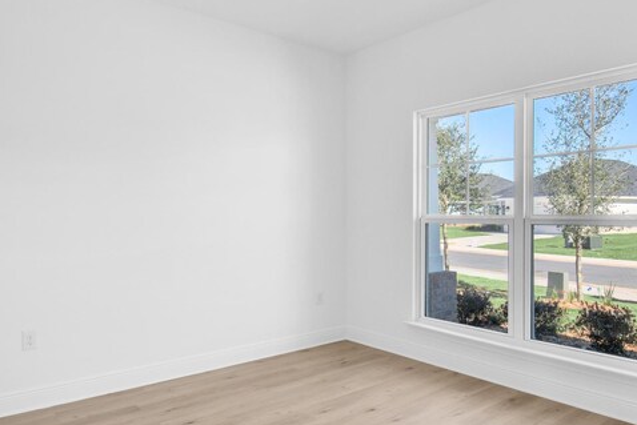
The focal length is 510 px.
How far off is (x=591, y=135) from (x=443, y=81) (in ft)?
4.04

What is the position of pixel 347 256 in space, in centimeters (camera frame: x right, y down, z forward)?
(28, 43, 504)

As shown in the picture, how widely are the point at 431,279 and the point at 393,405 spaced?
1.33 metres

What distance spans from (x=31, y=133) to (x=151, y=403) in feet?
6.27

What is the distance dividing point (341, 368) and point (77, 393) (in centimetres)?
191

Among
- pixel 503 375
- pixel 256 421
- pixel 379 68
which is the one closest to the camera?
pixel 256 421

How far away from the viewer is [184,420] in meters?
3.12

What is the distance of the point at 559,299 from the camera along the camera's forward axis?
11.5ft

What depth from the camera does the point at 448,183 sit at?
4.27 m

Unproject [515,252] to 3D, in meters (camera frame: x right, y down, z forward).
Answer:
(1.43, 0.29, 3.71)

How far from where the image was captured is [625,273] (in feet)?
10.4

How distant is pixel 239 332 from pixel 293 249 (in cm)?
88

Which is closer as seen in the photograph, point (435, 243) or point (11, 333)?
point (11, 333)

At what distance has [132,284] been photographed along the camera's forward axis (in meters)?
3.68

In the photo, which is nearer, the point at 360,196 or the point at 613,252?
the point at 613,252

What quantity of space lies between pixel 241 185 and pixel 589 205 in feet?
8.56

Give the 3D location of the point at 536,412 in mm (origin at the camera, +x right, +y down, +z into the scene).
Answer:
(1359, 1244, 3222)

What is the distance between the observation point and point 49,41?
130 inches

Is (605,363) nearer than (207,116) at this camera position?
Yes

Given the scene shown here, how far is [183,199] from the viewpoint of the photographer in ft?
12.9

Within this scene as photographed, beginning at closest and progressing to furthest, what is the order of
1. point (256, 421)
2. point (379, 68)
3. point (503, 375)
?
1. point (256, 421)
2. point (503, 375)
3. point (379, 68)

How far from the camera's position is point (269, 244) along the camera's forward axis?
14.7ft

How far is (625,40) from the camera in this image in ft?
9.96
